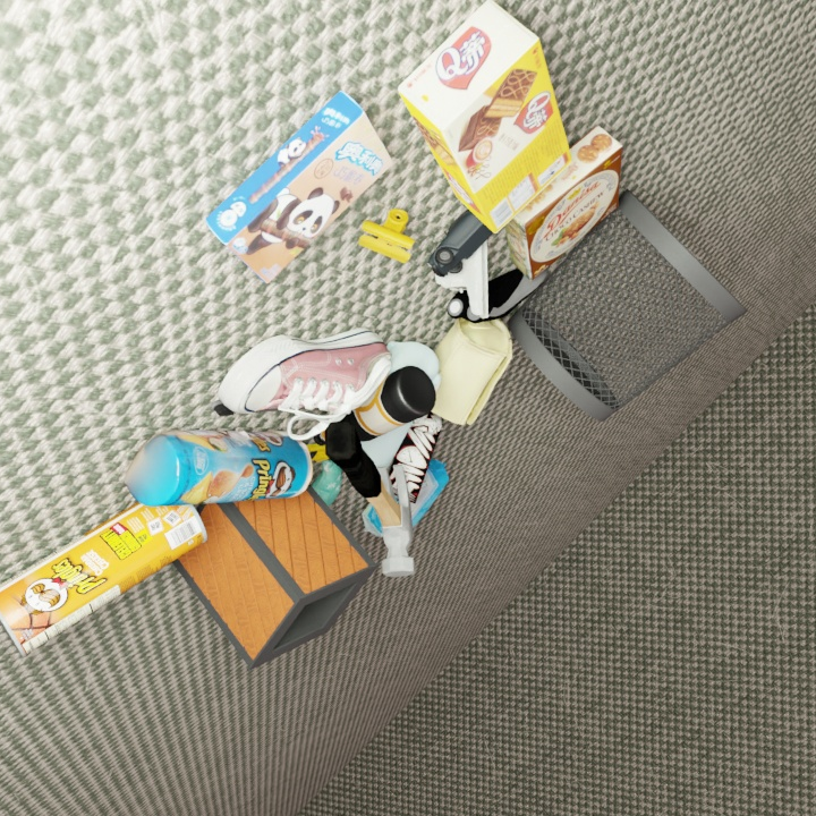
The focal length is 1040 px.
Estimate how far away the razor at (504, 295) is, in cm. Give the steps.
Edge pixels: (448, 314), (548, 272)
Real size across the line of sight: about 13.3 cm
Apparent size = sqrt((548 - 448)^2 + (314 - 272)^2) = 108 px
Depth = focal length * real size / apparent size = 1040 * 13.3 / 108 = 128.1 cm
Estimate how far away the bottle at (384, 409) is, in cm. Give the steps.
Edge pixels: (327, 431), (434, 386)
Real size across the line of sight: about 13.4 cm
Apparent size = sqrt((434 - 327)^2 + (431 - 386)^2) = 116 px
Depth = focal length * real size / apparent size = 1040 * 13.4 / 116 = 120.1 cm
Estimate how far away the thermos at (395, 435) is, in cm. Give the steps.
Edge pixels: (417, 341), (385, 469)
Real size across the line of sight: about 16.1 cm
Apparent size = sqrt((417 - 385)^2 + (469 - 341)^2) = 132 px
Depth = focal length * real size / apparent size = 1040 * 16.1 / 132 = 126.8 cm
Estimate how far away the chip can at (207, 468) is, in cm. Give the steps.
Edge pixels: (125, 473), (313, 466)
Real size across the line of sight: about 19.6 cm
Apparent size = sqrt((313 - 125)^2 + (473 - 466)^2) = 188 px
Depth = focal length * real size / apparent size = 1040 * 19.6 / 188 = 108.4 cm
